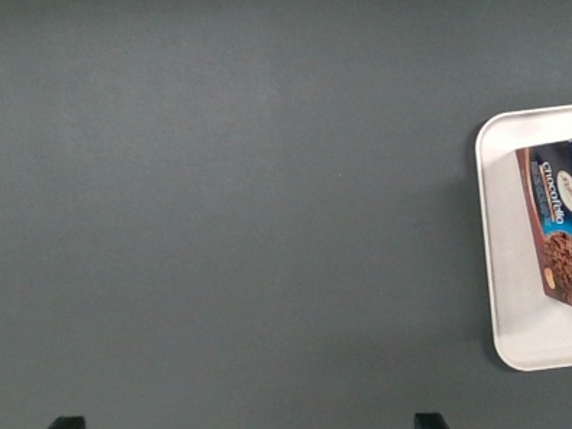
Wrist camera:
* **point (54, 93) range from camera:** 55 cm.
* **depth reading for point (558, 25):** 54 cm.
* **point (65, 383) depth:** 57 cm.
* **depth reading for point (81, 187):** 56 cm.
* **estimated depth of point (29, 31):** 55 cm.
